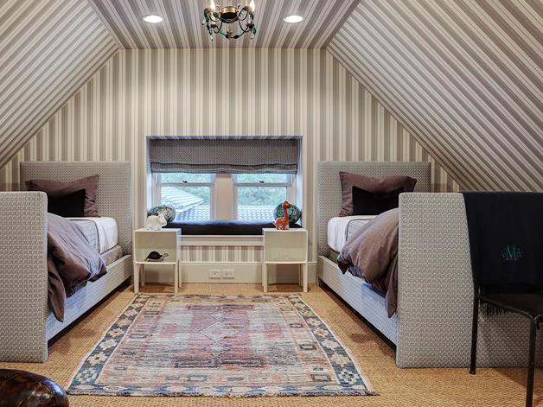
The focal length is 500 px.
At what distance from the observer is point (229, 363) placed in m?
2.49

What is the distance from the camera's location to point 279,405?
2.02 meters

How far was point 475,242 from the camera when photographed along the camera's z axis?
245 centimetres

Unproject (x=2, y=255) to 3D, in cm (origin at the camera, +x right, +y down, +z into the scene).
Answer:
(-132, 25, 233)

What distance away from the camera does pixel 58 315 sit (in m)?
2.44

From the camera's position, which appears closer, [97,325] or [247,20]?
[97,325]

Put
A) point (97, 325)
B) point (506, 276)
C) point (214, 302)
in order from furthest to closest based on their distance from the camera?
point (214, 302), point (97, 325), point (506, 276)

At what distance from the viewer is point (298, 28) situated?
14.0 feet

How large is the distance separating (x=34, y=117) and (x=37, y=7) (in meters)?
1.39

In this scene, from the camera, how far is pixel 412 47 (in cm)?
371

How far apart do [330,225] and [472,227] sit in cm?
214

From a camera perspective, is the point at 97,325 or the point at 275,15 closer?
the point at 97,325

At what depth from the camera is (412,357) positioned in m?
2.48

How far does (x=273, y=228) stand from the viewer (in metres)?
4.68

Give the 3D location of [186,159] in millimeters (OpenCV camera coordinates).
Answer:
(-889, -457, 5129)

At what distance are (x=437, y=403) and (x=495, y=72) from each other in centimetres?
208

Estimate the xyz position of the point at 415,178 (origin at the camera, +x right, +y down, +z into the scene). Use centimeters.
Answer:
(132, -23, 481)

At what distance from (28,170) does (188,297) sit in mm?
1976

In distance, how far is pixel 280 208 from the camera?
4.81 m

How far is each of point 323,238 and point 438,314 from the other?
89.8 inches

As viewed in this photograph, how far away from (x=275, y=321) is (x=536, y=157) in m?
2.08

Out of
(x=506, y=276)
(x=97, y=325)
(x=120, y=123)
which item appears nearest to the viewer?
(x=506, y=276)

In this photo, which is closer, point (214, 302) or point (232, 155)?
point (214, 302)
